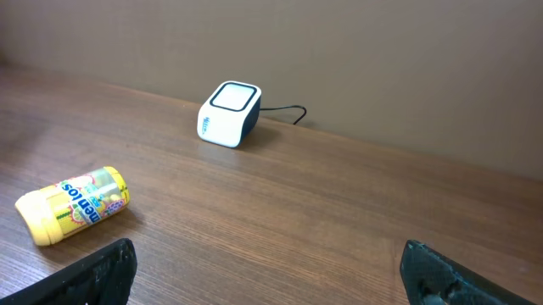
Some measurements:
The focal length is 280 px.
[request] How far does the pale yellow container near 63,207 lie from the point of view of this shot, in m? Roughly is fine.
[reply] About 0.27 meters.
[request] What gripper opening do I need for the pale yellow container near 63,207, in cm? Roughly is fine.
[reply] Close to 5 centimeters.
